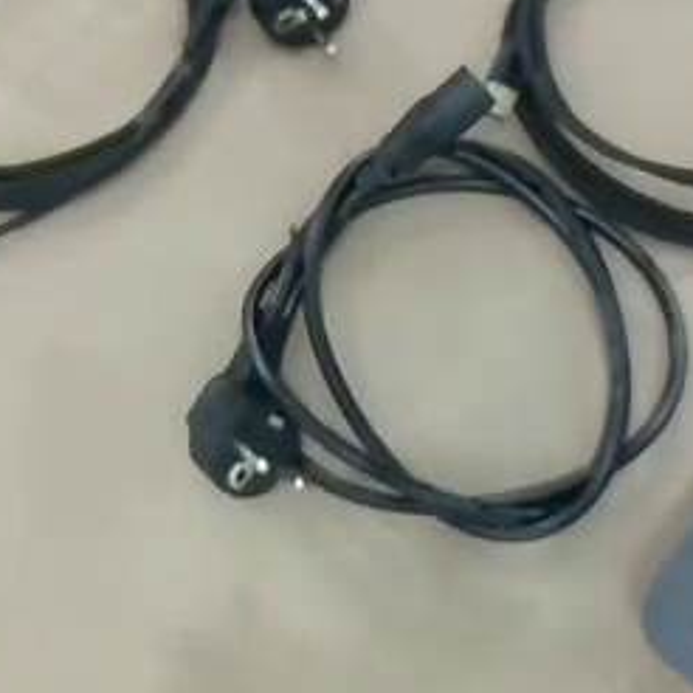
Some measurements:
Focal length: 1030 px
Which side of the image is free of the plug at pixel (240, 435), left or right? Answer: Right.
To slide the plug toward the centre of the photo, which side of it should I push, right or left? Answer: Left.
